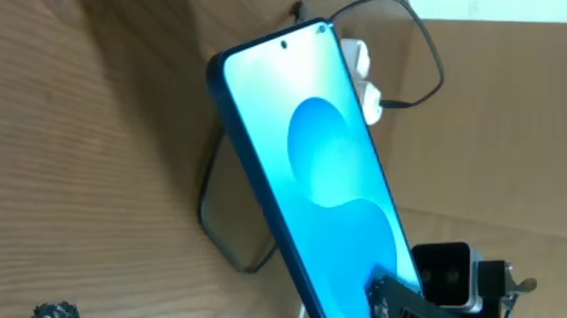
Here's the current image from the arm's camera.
The nearer to the camera, of the spot at pixel (264, 12) and the spot at pixel (274, 218), is the spot at pixel (274, 218).
The 3D distance between the spot at pixel (170, 303) and the spot at pixel (267, 264) comes to 17.1 centimeters.
Seen from the camera, the spot at pixel (284, 236) lies at a depth of 17.5 centimeters.
Of the spot at pixel (267, 264) and the spot at pixel (146, 180), the camera is closer to the spot at pixel (146, 180).
